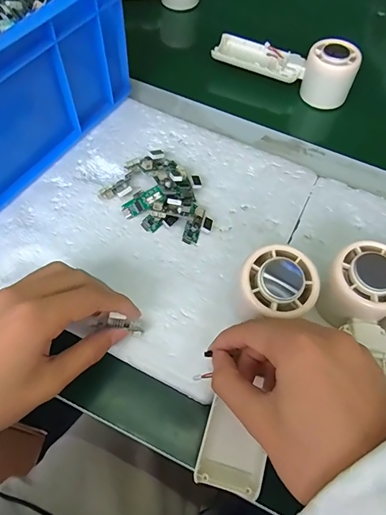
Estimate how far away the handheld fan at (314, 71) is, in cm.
46.5
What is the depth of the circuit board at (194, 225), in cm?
35.6
